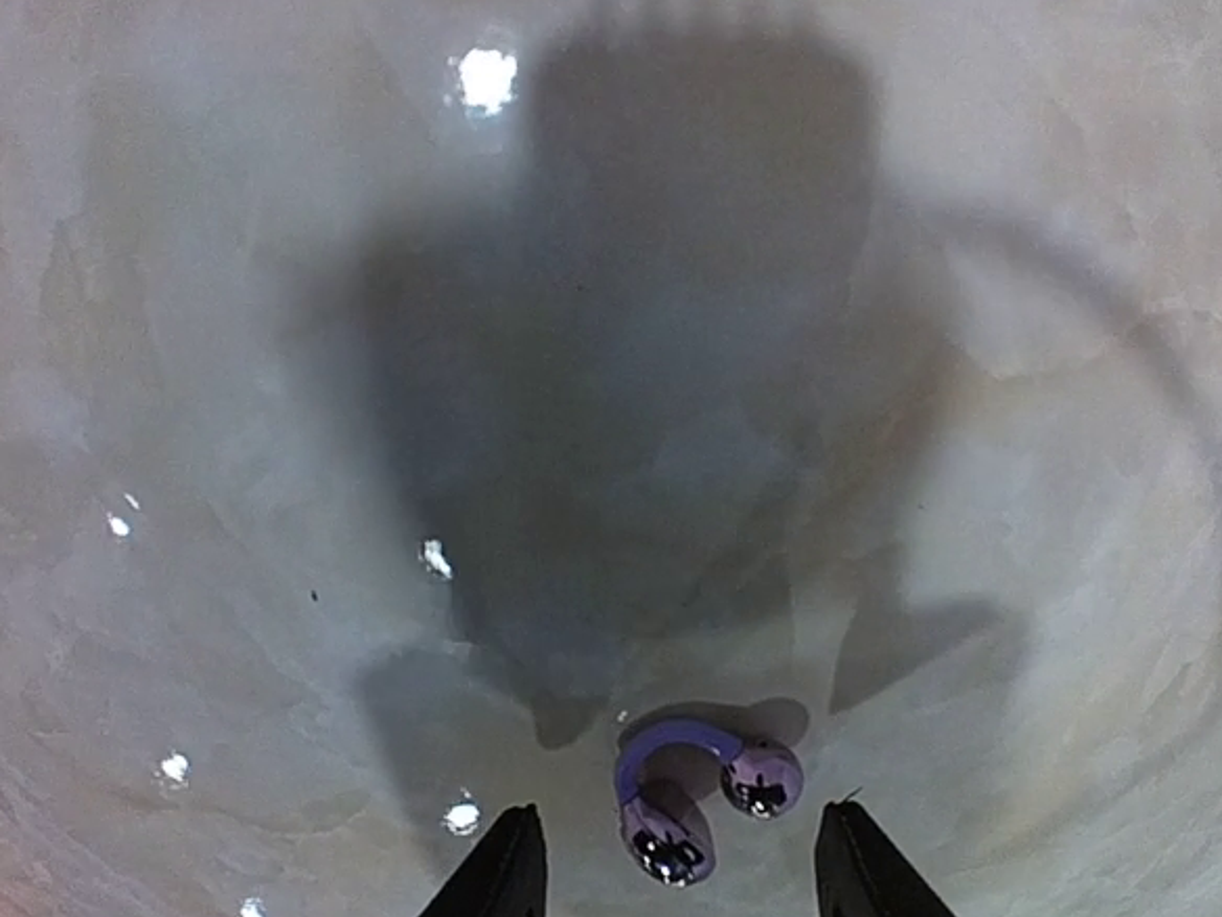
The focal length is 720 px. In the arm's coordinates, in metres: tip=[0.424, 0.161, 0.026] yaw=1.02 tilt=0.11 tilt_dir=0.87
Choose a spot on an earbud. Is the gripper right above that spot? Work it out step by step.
Earbud: at (762, 777)
Going straight down, the gripper lands at: (668, 759)
Gap right in the picture ≈ 0.014 m
Gap up in the picture ≈ -0.001 m
Picture right, in the arm's axes = (cos(yaw), sin(yaw)) = (cos(1.02), sin(1.02)) = (0.523, 0.852)
Picture up, in the arm's axes = (-sin(yaw), cos(yaw)) = (-0.852, 0.523)
Move = gap right × picture right + gap up × picture up = 0.014 × (0.523, 0.852) + (-0.001) × (-0.852, 0.523) = (0.008, 0.011) m
Target = tip + move = (0.424, 0.161) + (0.008, 0.011) = (0.432, 0.172) m
Distance to move = √(0.008² + 0.011²) = 0.014 m
Lined up (within 0.02 m)? 0.014 < 0.02, so yes
